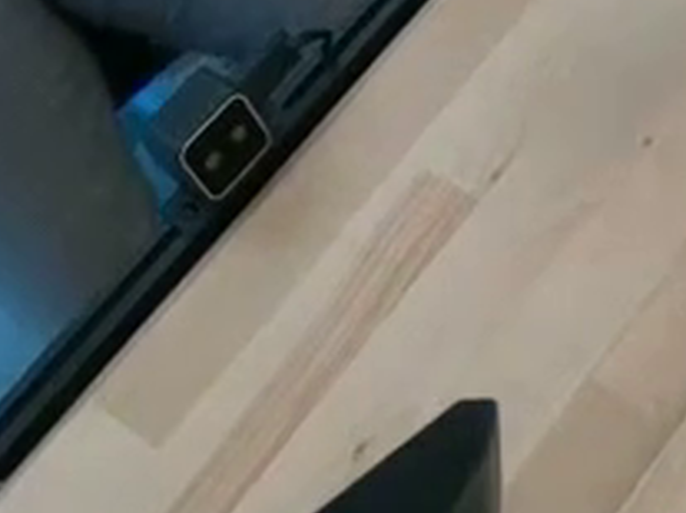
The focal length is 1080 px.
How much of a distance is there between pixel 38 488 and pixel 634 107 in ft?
1.087

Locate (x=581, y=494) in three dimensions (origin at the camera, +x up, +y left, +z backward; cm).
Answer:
(-10.3, -10.2, -45.0)

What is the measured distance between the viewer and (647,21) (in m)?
0.537

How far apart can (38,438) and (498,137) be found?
0.260m

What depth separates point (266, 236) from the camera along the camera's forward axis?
1.789 feet

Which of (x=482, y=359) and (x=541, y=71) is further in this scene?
(x=541, y=71)

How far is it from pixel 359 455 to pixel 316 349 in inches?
2.21

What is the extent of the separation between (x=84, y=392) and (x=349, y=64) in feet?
0.679

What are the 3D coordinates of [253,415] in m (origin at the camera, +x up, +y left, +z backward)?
(-0.073, 0.038, -0.508)

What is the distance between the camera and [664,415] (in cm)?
45.3

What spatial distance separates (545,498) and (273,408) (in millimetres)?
132

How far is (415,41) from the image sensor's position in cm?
57.0

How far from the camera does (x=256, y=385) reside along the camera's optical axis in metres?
0.513

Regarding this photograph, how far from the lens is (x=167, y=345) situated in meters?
0.535

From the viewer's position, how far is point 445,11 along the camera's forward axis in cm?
57.3

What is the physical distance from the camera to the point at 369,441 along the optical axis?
0.487m

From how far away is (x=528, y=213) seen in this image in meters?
0.511

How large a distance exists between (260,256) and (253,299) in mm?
22

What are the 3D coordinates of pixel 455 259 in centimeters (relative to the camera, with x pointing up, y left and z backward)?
(-0.2, -5.5, -51.2)
